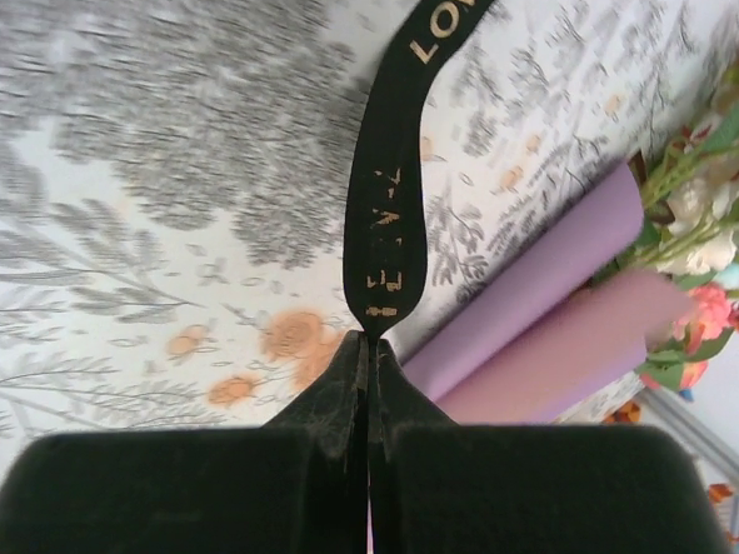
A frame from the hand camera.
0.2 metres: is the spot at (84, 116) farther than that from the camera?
no
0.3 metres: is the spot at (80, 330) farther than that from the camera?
no
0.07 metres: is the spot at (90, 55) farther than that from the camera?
yes
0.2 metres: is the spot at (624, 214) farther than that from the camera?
yes
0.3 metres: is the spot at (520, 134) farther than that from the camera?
no
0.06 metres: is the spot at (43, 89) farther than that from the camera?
yes
